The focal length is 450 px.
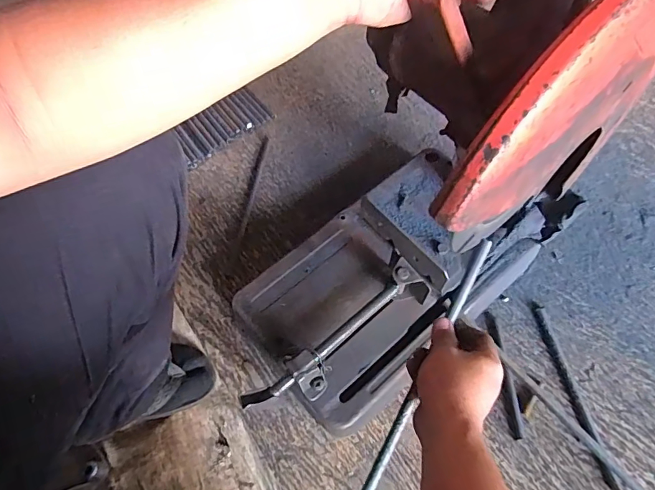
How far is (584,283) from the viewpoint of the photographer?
73.5 centimetres

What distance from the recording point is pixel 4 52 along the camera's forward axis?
0.25m

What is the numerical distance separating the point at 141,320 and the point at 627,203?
0.82 meters

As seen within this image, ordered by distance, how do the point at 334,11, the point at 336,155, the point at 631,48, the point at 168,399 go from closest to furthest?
the point at 334,11
the point at 631,48
the point at 168,399
the point at 336,155

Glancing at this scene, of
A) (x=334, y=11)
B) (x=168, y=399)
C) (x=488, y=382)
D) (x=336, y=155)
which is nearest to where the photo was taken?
(x=334, y=11)

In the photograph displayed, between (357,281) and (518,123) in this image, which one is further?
(357,281)

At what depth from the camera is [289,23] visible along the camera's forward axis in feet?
0.90

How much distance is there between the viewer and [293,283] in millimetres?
681

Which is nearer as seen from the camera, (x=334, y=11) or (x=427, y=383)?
(x=334, y=11)

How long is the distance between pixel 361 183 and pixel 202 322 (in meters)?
0.37

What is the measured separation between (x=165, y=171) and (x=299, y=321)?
1.106ft

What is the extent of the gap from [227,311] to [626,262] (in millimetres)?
666

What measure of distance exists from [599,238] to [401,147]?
0.38 meters

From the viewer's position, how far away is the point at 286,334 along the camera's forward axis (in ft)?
2.11

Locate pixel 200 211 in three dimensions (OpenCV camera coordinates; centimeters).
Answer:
(-23.1, -6.1, 82.4)

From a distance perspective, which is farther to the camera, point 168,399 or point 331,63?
point 331,63

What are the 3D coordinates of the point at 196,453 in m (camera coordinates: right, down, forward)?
(-0.182, 0.290, 0.628)

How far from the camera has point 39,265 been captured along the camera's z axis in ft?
1.08

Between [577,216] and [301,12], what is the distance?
0.70 metres

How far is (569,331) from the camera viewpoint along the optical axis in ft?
2.30

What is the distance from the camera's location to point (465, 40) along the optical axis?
0.30 m

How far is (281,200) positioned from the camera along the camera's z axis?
83.4 cm

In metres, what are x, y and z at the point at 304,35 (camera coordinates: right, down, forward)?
(-0.014, -0.131, 0.282)
